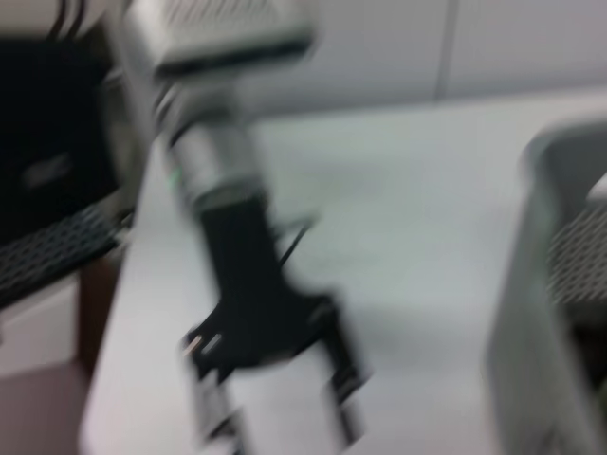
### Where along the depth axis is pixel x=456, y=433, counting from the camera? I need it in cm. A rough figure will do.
Approx. 42 cm.

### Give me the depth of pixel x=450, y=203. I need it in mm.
Approx. 579 mm.

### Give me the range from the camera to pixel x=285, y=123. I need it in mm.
Approx. 696 mm.

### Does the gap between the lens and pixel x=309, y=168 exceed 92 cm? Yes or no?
No.

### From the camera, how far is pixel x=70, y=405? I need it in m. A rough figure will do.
Approx. 0.77 m.

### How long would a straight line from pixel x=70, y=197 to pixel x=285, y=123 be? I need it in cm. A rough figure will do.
Approx. 30 cm.

